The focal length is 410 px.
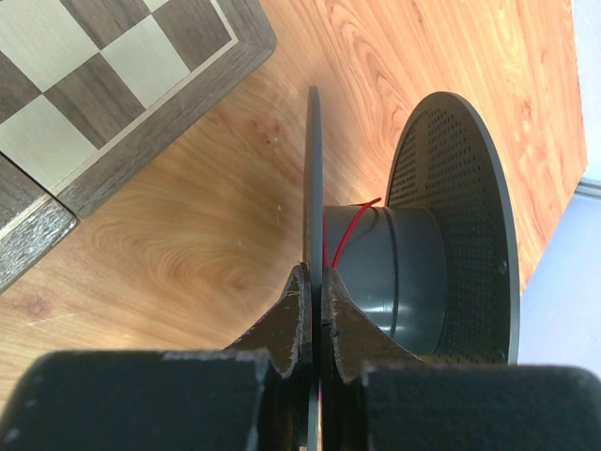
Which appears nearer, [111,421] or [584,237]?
[111,421]

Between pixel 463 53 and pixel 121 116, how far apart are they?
0.345m

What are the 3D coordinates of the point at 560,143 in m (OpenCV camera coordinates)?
(0.438, -0.139, 0.660)

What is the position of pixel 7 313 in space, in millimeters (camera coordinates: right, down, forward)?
(-148, 44, 210)

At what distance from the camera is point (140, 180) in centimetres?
23.3

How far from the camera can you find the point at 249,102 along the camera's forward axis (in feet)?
0.862

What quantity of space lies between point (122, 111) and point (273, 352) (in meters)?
0.160

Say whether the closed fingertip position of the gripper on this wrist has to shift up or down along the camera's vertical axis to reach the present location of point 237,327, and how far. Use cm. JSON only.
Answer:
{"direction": "down", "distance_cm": 5.9}

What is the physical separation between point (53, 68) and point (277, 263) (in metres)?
0.196

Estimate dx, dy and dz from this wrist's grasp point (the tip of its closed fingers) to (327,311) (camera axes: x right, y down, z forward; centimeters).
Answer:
(0.0, 0.2, -4.9)

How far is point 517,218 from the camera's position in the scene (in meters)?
0.636

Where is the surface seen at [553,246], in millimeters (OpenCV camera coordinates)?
(552, 46, 853)

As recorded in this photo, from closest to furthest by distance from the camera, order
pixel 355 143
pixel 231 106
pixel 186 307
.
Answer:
pixel 231 106, pixel 186 307, pixel 355 143

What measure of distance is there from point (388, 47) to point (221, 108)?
0.162m

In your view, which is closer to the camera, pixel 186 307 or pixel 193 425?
pixel 193 425

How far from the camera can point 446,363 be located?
163 mm

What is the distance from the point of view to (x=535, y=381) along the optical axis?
31 mm

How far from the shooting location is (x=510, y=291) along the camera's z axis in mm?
125

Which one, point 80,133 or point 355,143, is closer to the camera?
point 80,133

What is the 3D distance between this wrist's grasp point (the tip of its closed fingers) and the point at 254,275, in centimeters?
16.6

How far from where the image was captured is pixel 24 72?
0.165 meters

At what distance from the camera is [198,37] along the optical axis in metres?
0.205

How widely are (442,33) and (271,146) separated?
8.39 inches

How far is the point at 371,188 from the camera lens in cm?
37.0

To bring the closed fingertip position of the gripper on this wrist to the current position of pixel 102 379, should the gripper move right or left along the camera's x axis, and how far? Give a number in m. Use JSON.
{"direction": "left", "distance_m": 0.022}

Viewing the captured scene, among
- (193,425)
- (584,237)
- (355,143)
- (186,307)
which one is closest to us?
(193,425)

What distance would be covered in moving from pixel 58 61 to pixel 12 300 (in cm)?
12.1
